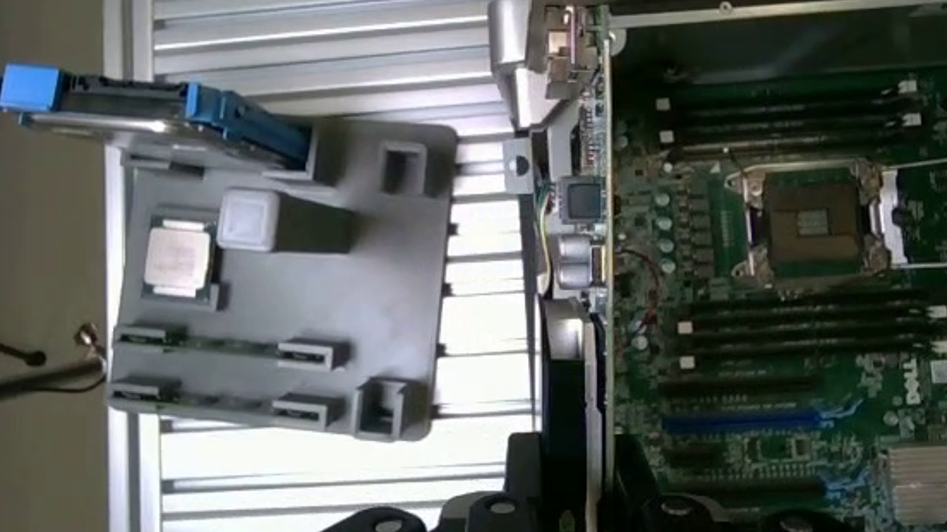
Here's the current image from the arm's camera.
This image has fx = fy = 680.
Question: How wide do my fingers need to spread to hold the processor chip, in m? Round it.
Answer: 0.05 m

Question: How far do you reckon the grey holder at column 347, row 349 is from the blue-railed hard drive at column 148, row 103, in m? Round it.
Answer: 0.20 m

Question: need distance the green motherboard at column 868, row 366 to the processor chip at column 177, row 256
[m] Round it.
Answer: 0.44 m

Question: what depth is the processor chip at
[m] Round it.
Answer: 0.44 m

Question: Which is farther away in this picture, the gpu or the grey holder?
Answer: the grey holder

